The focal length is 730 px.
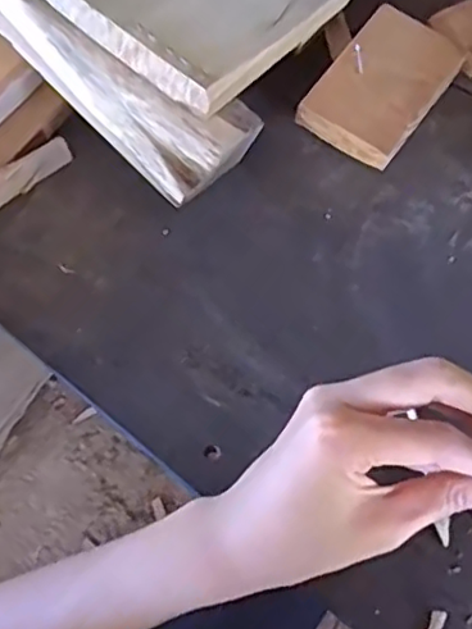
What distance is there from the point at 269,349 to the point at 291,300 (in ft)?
0.106

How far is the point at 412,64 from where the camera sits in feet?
1.524

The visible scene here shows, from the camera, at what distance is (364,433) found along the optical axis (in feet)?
0.935

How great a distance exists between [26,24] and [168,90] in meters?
0.098

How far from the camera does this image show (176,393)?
0.391 m

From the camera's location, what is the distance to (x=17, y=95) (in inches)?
18.24

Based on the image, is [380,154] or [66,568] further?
[380,154]

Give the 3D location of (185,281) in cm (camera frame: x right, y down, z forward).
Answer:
(-2.9, -1.9, 41.9)

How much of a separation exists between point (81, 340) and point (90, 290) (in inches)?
1.26

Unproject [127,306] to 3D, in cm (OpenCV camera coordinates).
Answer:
(-6.1, -0.5, 41.2)

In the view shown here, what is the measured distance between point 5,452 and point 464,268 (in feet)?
2.978

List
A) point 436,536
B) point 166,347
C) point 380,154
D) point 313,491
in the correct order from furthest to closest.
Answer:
point 380,154, point 166,347, point 436,536, point 313,491

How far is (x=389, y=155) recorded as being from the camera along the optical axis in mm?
450

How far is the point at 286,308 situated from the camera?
41.0 centimetres

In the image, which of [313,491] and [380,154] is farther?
[380,154]

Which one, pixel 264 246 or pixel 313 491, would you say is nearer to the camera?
pixel 313 491

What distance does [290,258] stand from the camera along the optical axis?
16.69 inches

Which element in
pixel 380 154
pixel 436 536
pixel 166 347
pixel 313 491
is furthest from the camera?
pixel 380 154

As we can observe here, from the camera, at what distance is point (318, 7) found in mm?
453

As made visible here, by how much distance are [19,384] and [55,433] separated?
9.4 cm

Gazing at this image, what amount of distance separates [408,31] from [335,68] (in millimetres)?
65

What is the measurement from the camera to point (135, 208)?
44.0cm

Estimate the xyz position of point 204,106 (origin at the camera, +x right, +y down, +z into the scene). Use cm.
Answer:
(-1.8, -11.8, 40.4)
